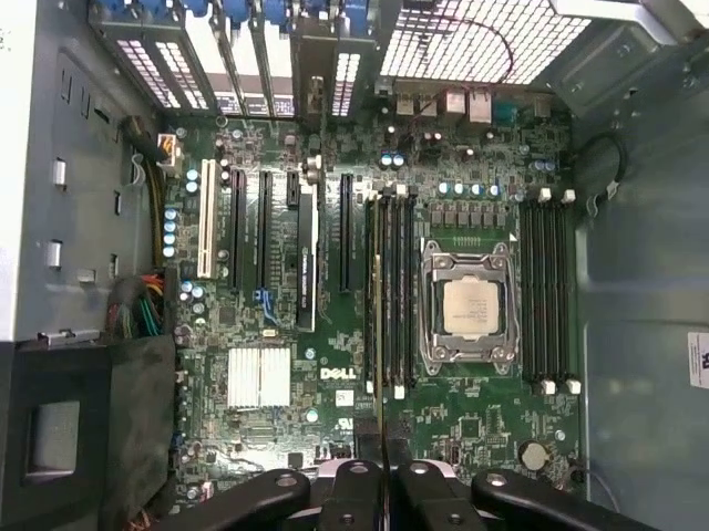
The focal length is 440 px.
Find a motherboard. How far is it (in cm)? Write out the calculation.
Position in the image: (412, 315)
Edge pixels: (177, 315), (573, 301)
Size in the image = √((573 − 177)² + (315 − 301)²) = 396 px
Physical size ≈ 30.5 cm
Depth = focal length × physical size ÷ size in the image = 440 × 30.5 ÷ 396 = 33.9 cm
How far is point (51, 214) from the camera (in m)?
0.197
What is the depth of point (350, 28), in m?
0.231
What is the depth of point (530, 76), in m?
0.308
